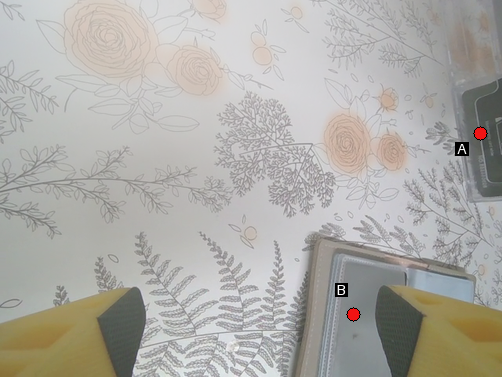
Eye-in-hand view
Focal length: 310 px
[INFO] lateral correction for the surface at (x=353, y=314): Right.
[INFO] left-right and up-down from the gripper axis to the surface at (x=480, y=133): Right: 7.4 inches / up: 0.1 inches.
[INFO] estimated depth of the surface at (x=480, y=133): 10.0 inches.
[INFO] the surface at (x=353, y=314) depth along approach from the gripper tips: 2.3 inches.
